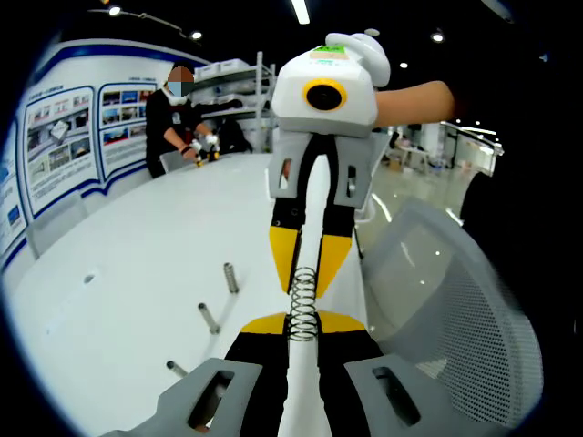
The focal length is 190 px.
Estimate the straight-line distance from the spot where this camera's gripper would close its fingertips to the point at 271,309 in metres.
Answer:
0.172

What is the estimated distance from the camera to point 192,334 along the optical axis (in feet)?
0.691

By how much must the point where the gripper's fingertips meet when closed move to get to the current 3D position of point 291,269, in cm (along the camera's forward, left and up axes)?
(1.7, 0.6, 2.6)

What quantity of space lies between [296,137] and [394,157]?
5.208m

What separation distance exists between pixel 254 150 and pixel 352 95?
244.1cm

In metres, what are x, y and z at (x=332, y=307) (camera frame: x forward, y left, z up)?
(0.272, -0.056, -0.129)

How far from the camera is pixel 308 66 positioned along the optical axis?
0.086 meters

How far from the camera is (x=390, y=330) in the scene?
230 millimetres

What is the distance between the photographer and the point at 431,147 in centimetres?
416.3

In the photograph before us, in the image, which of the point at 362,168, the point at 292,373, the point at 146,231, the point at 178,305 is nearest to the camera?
the point at 362,168

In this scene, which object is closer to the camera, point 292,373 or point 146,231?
point 292,373

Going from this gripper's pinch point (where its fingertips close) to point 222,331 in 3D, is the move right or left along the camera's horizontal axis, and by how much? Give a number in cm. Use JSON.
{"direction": "left", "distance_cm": 10.6}

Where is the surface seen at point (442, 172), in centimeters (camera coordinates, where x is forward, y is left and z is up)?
(442.6, -437.5, 151.1)

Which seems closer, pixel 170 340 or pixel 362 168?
pixel 362 168

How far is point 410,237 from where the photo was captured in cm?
28.1

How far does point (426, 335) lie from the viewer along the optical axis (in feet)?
0.597

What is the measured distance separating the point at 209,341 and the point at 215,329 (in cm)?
2.1

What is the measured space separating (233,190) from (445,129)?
597.3 cm

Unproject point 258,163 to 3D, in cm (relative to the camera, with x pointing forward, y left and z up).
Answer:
(122.3, 25.2, 39.5)

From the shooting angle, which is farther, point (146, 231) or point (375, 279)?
point (146, 231)

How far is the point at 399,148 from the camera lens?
440.4 cm

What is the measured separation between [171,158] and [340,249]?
1518 mm

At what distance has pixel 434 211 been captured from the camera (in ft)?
0.801

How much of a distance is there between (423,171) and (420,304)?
17.952 ft

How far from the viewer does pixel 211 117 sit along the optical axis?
2.159 m

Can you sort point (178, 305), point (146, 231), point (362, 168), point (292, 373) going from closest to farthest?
1. point (362, 168)
2. point (292, 373)
3. point (178, 305)
4. point (146, 231)

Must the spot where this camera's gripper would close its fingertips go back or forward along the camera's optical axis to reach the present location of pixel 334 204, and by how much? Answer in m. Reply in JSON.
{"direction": "forward", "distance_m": 0.020}
